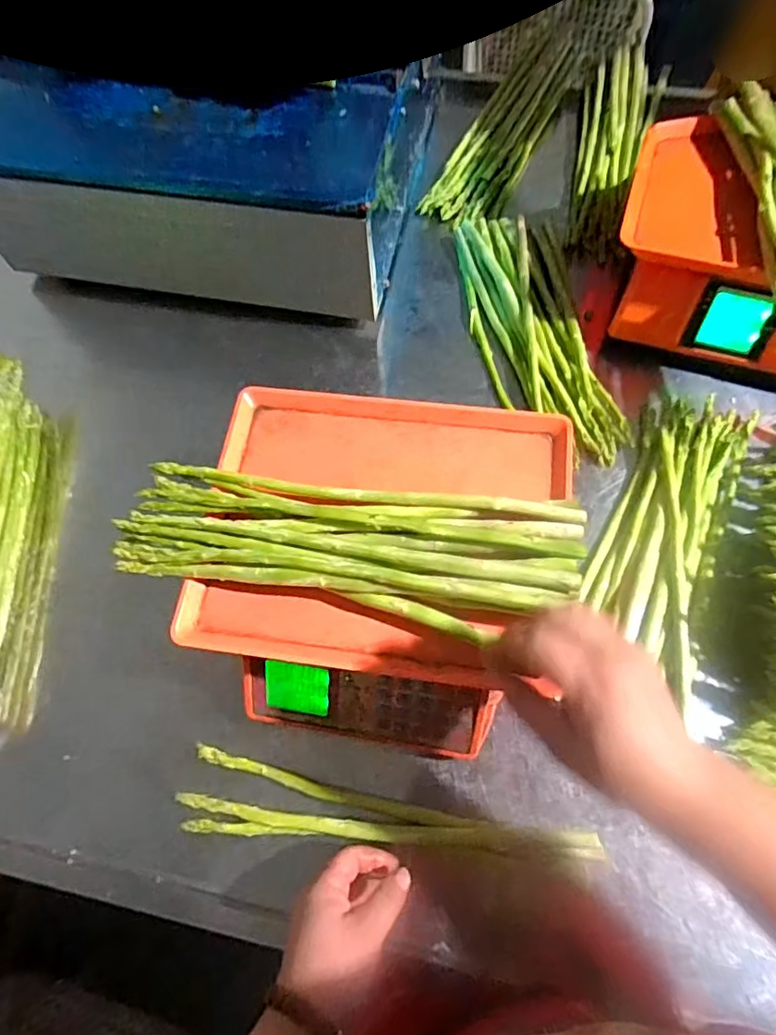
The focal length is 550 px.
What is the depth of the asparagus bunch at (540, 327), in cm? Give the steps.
Edges: (504, 217), (601, 466)
Real span ≈ 31.2 cm
Span in pixels = √((601 − 504)² + (466 − 217)²) = 267 px
Distance = focal length × real span ÷ span in pixels = 550 × 31.2 ÷ 267 = 64.3 cm
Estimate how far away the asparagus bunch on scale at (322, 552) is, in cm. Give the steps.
Edges: (117, 532), (581, 579)
Real span ≈ 35.9 cm
Span in pixels = √((581 − 117)² + (579 − 532)²) = 466 px
Distance = focal length × real span ÷ span in pixels = 550 × 35.9 ÷ 466 = 42.4 cm
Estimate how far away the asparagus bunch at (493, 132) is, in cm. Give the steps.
Edges: (571, 35), (449, 225)
Real span ≈ 31.5 cm
Span in pixels = √((571 − 449)² + (225 − 35)²) = 226 px
Distance = focal length × real span ÷ span in pixels = 550 × 31.5 ÷ 226 = 76.7 cm
